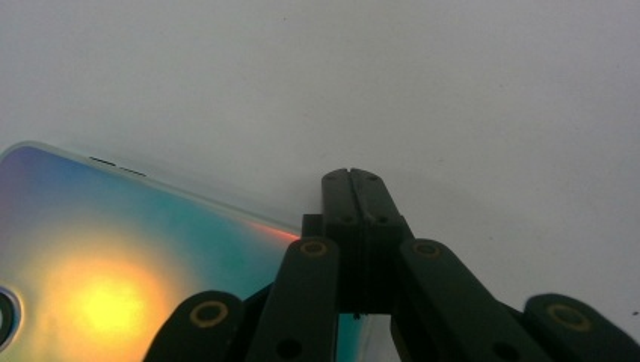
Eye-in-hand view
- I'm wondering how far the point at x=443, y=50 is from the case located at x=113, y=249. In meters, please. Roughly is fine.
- 0.14 meters.
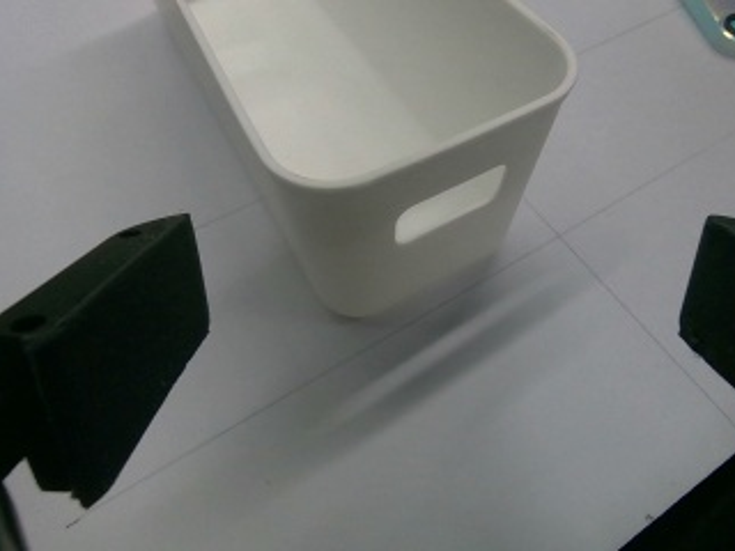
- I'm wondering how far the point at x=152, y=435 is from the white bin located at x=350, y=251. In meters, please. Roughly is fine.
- 0.11 meters.
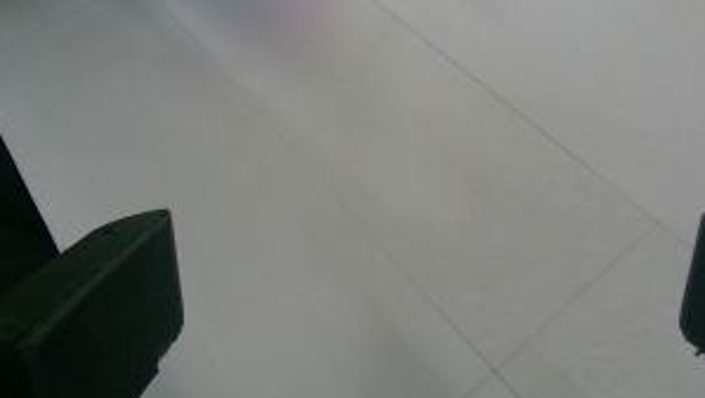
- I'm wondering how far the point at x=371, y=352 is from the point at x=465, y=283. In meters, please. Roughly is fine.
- 0.05 meters.
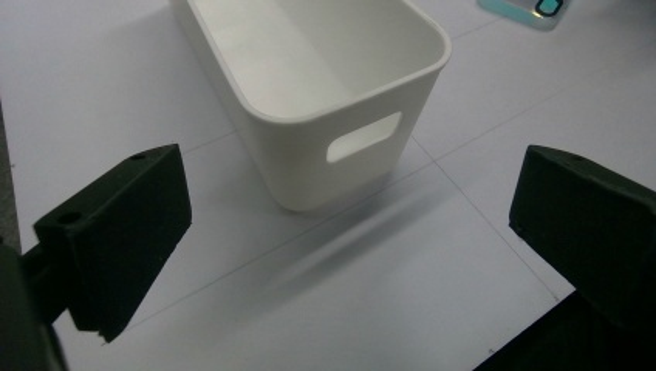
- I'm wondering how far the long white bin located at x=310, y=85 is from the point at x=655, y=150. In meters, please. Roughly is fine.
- 0.25 meters.
